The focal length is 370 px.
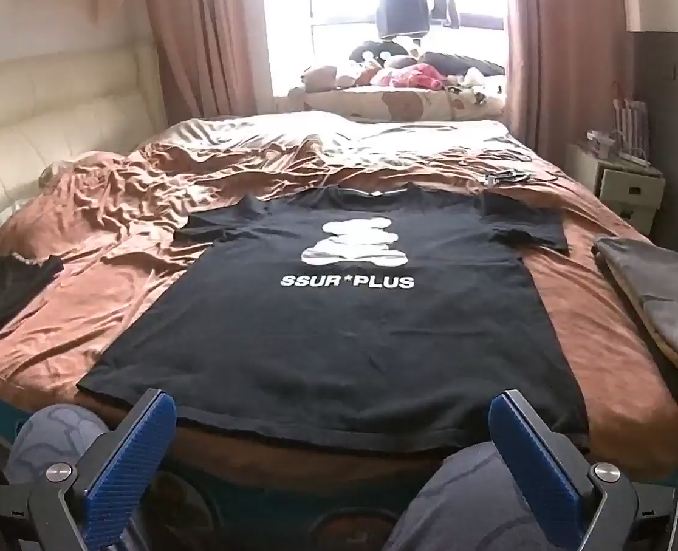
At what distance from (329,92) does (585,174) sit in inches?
51.83

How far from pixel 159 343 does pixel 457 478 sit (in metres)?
0.347

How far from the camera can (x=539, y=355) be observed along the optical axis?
1.103 ft

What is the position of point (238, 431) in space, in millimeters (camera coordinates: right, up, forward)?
(-89, -138, 314)

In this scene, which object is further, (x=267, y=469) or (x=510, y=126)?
(x=510, y=126)

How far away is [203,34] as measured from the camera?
1.661 metres

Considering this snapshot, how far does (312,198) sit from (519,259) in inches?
19.85

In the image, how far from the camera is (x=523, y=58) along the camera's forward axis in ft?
4.763

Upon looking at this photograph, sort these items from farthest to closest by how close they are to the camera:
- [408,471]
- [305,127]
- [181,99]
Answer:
1. [181,99]
2. [305,127]
3. [408,471]

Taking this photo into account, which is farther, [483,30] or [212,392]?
[483,30]

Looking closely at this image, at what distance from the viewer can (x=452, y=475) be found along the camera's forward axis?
9.40 inches

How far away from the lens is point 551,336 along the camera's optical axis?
360 mm

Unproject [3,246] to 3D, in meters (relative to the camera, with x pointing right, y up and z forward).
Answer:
(-0.847, 0.078, 0.692)

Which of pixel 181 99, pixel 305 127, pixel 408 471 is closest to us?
pixel 408 471

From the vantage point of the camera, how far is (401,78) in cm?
184.1

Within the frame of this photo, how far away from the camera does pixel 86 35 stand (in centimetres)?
125.2

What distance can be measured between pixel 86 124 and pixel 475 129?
170.7cm

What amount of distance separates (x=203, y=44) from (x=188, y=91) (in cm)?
27.9

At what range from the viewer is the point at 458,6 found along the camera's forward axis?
6.575 ft

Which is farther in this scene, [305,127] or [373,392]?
[305,127]

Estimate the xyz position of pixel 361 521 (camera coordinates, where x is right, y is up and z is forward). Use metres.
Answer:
(0.023, -0.246, 0.328)

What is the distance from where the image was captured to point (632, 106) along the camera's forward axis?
1.344m

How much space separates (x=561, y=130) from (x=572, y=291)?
159.4cm
